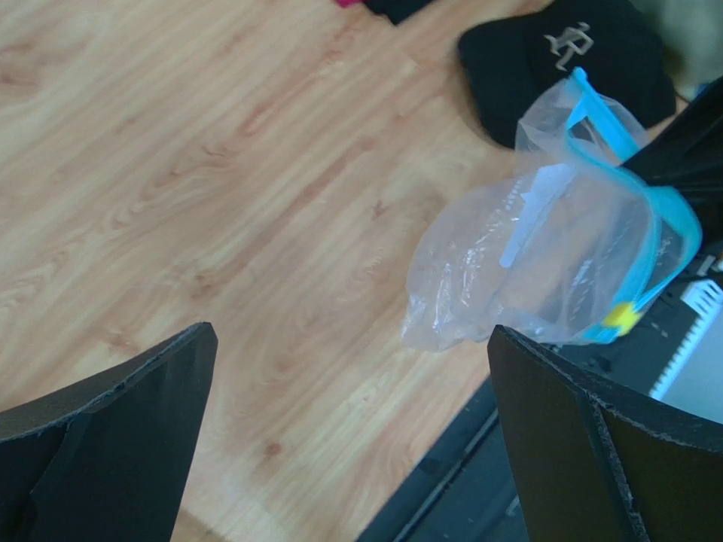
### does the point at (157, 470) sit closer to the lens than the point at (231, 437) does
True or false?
True.

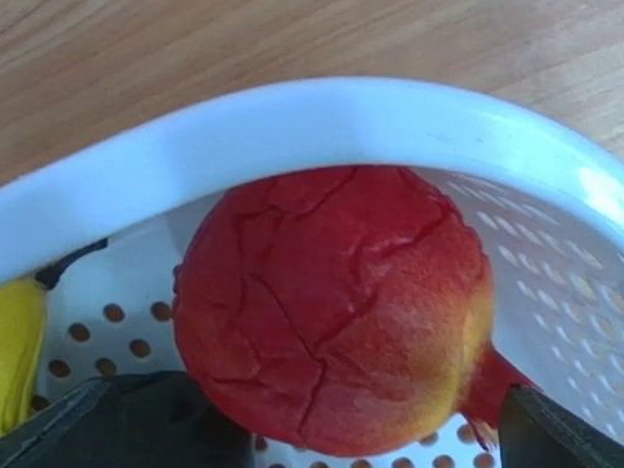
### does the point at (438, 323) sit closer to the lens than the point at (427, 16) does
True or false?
True.

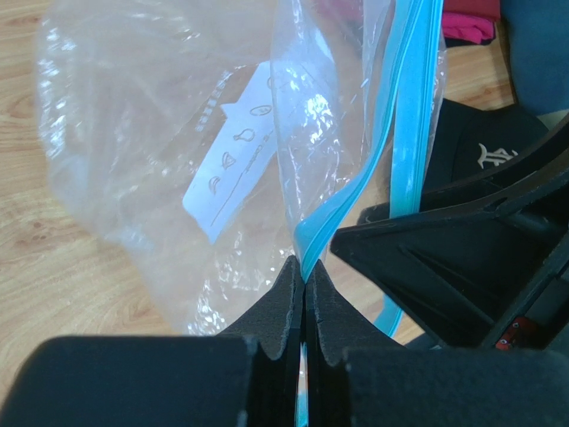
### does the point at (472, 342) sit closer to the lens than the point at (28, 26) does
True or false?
True.

